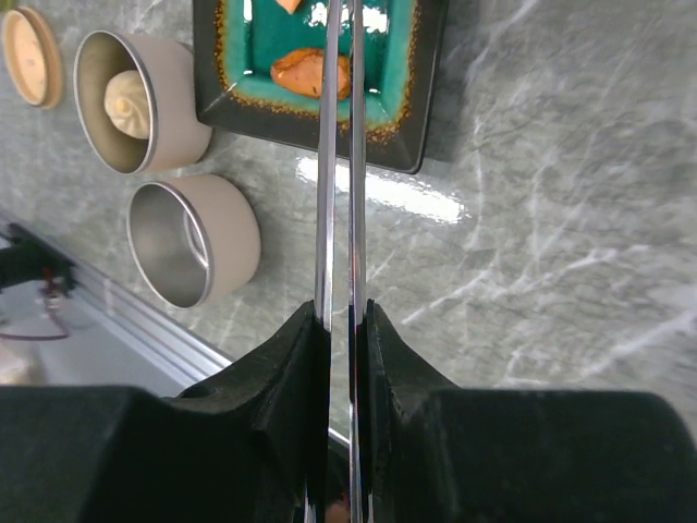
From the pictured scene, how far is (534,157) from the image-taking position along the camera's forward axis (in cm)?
24.6

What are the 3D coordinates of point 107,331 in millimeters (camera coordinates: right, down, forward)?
(-381, 111, 649)

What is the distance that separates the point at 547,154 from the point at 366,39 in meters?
0.133

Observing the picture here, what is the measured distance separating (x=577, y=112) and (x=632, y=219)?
64 mm

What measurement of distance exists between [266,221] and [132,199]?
0.120 m

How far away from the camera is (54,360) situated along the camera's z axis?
82.8 cm

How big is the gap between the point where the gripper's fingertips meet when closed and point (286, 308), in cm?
26.2

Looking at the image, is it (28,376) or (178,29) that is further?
(28,376)

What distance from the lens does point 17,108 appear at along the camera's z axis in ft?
1.981

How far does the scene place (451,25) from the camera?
0.818ft

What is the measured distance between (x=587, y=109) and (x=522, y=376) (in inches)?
6.77

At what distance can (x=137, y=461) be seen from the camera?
3.2 cm

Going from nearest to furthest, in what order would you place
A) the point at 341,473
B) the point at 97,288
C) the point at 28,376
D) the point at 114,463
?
the point at 114,463, the point at 341,473, the point at 97,288, the point at 28,376

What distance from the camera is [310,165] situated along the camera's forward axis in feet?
1.109

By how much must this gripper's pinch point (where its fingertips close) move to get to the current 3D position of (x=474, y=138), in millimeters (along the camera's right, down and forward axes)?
(77, -92, 112)

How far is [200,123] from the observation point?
364mm

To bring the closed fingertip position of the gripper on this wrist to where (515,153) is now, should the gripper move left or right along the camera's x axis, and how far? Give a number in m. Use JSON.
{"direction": "right", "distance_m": 0.099}

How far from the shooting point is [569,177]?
0.783 feet

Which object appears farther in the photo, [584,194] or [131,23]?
[131,23]

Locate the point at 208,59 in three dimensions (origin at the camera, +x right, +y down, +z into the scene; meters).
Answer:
(-0.116, -0.156, 0.333)

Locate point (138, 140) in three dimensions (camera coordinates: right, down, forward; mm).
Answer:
(-211, -115, 411)

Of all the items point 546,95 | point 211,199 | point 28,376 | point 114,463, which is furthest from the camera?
point 28,376

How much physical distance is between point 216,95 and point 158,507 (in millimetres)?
357

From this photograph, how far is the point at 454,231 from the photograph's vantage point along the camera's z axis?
0.939 feet

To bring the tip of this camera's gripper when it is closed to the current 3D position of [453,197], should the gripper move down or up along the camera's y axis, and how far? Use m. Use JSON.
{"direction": "up", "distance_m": 0.059}

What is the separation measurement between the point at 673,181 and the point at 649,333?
3.37 inches
